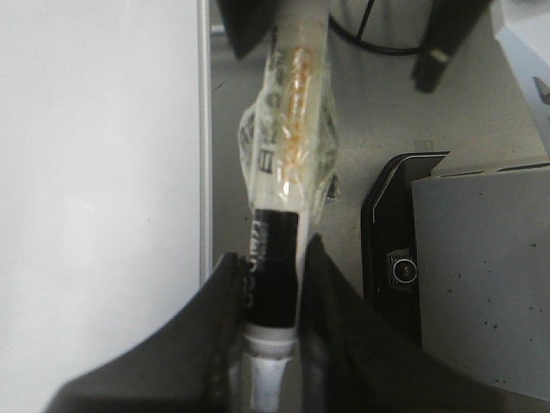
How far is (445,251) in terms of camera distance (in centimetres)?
75.9

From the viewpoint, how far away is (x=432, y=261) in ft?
2.637

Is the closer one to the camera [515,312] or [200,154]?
[200,154]

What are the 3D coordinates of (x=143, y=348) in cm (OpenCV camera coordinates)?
(-2.2, 2.7, 7.1)

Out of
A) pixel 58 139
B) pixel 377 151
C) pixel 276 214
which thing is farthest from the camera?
pixel 377 151

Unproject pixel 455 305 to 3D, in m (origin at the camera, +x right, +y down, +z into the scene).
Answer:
(0.307, 0.201, 0.727)

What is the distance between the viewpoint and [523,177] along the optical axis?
580 millimetres

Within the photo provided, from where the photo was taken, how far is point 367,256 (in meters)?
1.024

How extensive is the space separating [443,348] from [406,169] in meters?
0.383

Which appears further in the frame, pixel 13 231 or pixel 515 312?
pixel 515 312

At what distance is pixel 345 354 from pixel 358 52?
1181 millimetres

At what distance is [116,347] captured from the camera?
0.341 metres

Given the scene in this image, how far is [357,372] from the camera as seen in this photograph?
0.218 ft

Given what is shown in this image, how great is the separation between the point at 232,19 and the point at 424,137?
1085 mm

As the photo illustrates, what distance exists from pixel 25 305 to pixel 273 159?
26.2 cm

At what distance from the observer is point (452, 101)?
1.118 meters

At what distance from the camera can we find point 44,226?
0.303 m

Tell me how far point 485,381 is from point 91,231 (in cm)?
61.7

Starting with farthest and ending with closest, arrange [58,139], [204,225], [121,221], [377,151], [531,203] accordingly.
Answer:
1. [377,151]
2. [531,203]
3. [204,225]
4. [121,221]
5. [58,139]

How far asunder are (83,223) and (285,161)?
10.61 inches

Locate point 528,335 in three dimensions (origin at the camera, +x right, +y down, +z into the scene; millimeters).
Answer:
(336, 196, 564)

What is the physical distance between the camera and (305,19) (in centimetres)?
10.8

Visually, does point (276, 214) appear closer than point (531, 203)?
Yes
